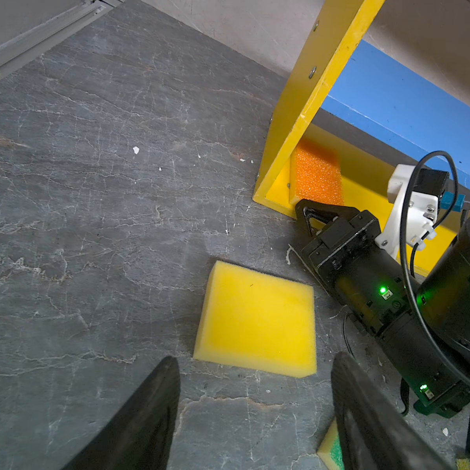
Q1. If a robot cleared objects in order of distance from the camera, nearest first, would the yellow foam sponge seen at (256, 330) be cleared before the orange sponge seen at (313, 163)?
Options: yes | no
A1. yes

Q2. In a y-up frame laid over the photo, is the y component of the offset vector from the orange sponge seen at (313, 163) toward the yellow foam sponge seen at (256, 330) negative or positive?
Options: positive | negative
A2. negative

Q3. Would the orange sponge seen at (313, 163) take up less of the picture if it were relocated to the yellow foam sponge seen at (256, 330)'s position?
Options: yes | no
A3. no

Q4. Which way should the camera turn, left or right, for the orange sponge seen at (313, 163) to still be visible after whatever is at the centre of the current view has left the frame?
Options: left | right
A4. right

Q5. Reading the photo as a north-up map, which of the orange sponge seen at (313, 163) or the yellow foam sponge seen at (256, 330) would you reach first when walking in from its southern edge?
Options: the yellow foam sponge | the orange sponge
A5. the yellow foam sponge

